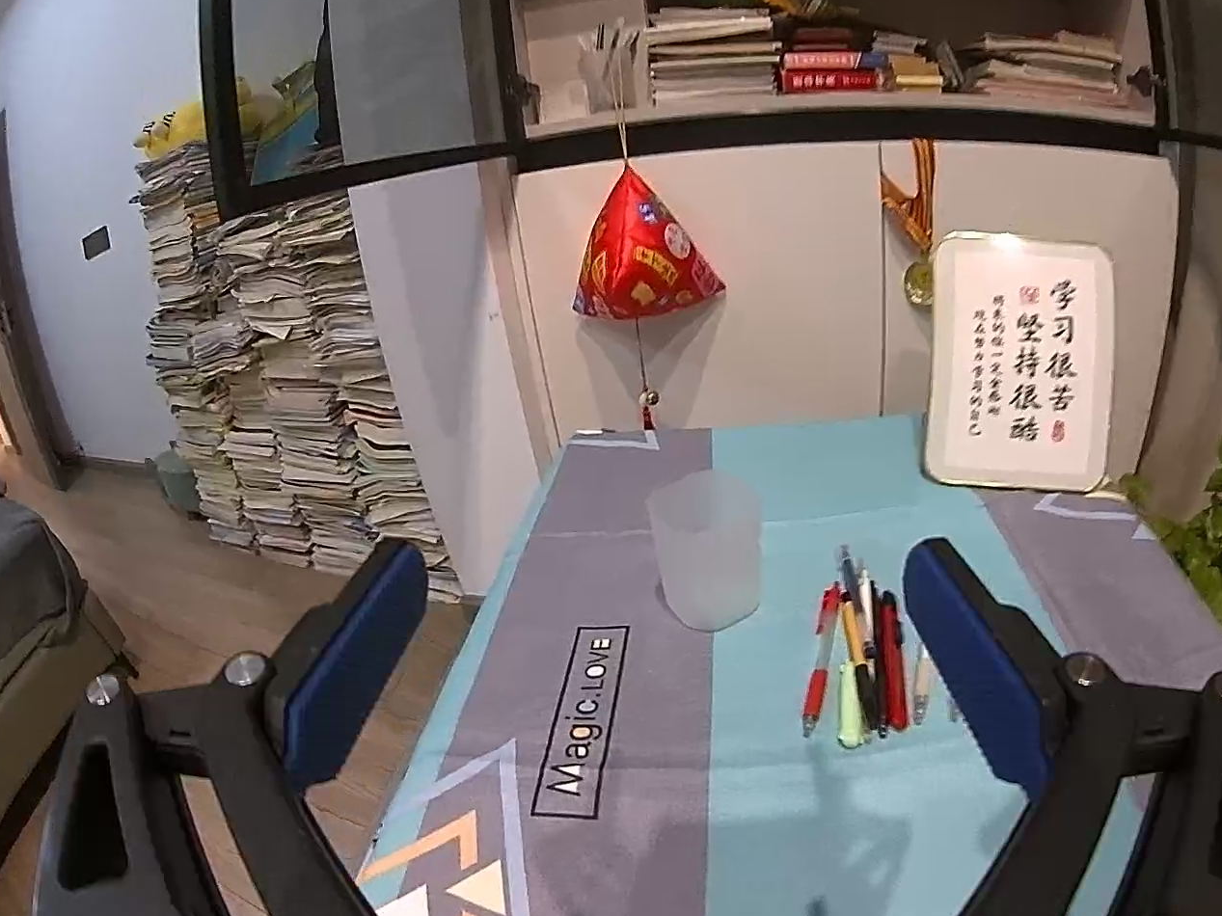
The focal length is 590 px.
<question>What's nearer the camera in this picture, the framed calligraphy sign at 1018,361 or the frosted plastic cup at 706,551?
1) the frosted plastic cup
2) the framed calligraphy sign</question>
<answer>1)</answer>
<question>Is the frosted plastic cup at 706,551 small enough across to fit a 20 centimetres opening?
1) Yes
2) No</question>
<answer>1)</answer>
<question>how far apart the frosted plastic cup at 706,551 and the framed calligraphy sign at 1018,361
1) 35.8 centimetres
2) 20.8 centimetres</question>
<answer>1)</answer>
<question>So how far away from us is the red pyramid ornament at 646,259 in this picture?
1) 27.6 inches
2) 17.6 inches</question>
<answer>1)</answer>
